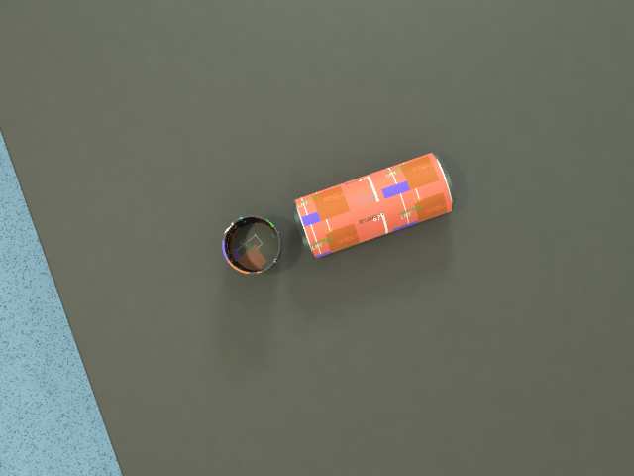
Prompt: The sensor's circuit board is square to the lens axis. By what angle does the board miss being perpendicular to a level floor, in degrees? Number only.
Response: 88

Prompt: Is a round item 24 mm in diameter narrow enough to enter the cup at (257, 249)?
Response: yes

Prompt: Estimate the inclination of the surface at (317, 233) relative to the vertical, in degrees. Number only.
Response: 72

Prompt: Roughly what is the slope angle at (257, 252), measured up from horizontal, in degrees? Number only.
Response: 0

